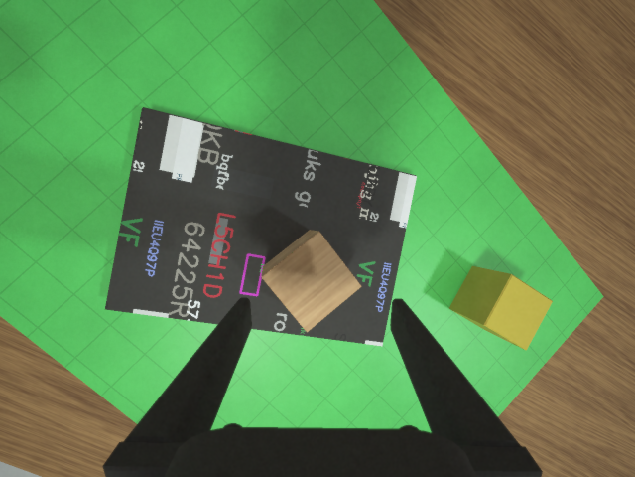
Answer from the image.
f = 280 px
**What depth would a depth sensor at the camera report for the spot at pixel (498,162)?**
Roughly 25.2 cm.

**Checking: how far is the book located at (244,219) from my camera right now?**
Roughly 20.3 cm.

**Quick one: depth of the cube located at (310,278)?**
Roughly 16.9 cm.

**Which object lies further away from the lens, the spot at pixel (76,295) or the spot at pixel (560,11)?**
The spot at pixel (560,11).

**Is distance camera to the spot at pixel (408,74) smaller than 10 cm?**
No.

**Which lies at a shorter distance from the camera: the spot at pixel (72,154) or the spot at pixel (507,411)?**
The spot at pixel (72,154).

**How much distance separates the camera from the spot at pixel (498,326)?**
Roughly 21.1 cm.

**The cube located at (310,278) from the spot at pixel (507,411), distance?**
Roughly 25.4 cm.

